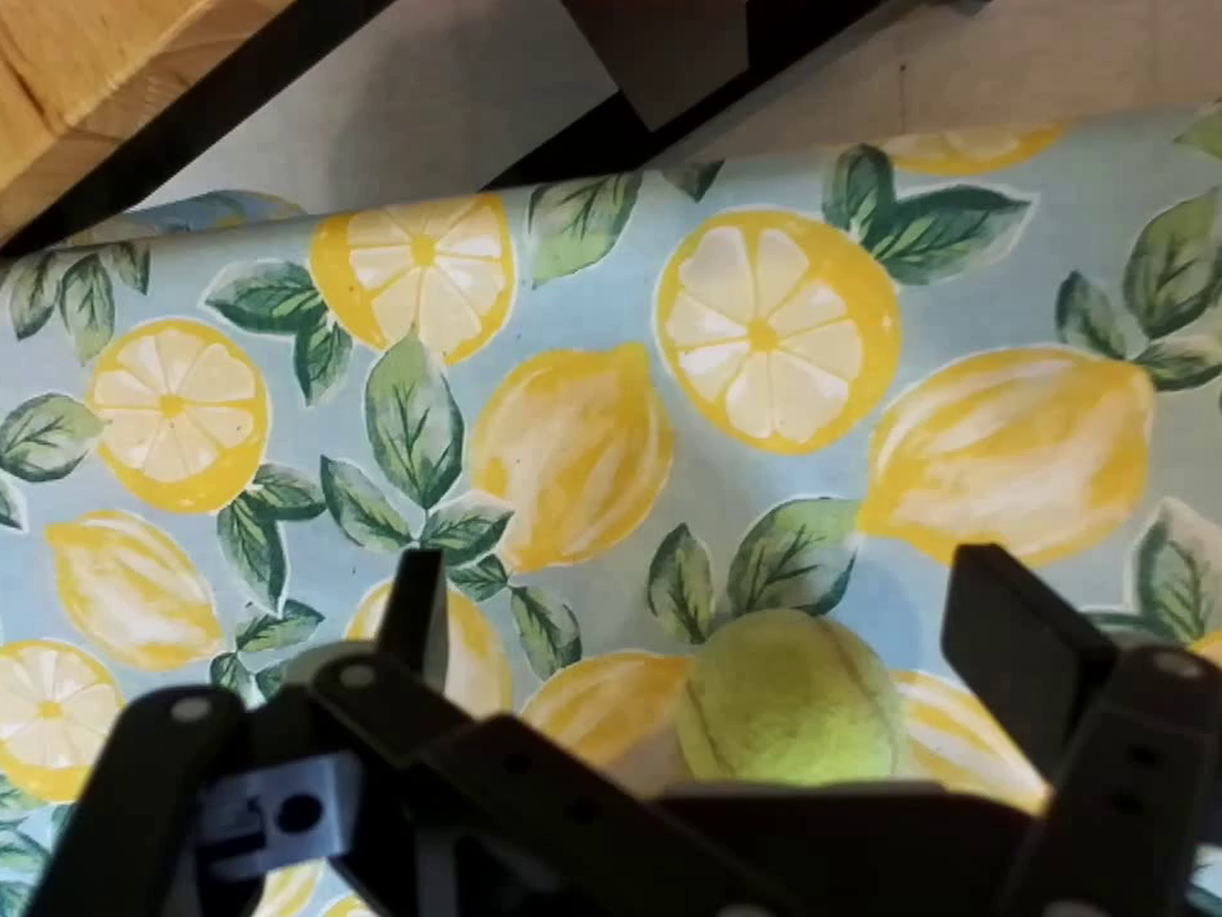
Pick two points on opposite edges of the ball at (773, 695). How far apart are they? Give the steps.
Actual span ≈ 5.9 cm
Opposite edges: (687, 691), (899, 703)
Span in pixels = √((899 − 687)² + (703 − 691)²) = 212 px
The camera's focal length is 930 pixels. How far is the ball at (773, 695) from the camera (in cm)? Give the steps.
Depth = focal length × actual span ÷ span in pixels = 930 × 5.9 ÷ 212 = 25.9 cm
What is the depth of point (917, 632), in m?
0.30
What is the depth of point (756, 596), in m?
0.31
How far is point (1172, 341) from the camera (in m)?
0.27
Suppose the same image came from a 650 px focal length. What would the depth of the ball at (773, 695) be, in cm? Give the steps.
Depth = focal length × actual span ÷ span in pixels = 650 × 5.9 ÷ 212 = 18.1 cm
